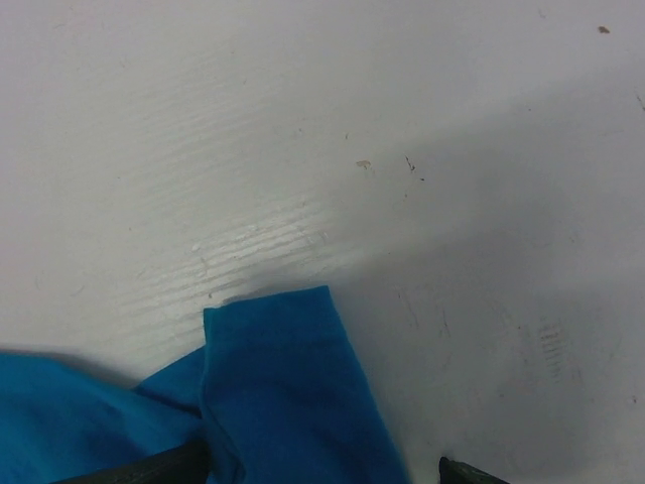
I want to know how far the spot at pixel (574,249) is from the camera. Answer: Around 5.4 inches
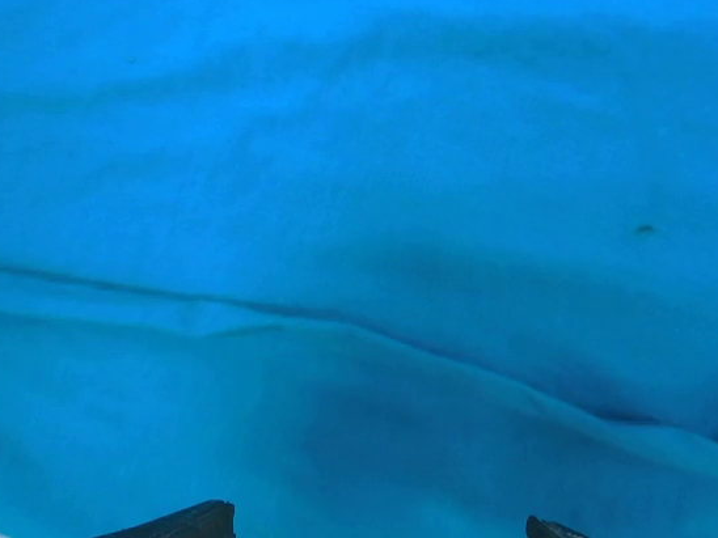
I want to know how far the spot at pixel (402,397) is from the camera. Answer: Around 7.4 inches
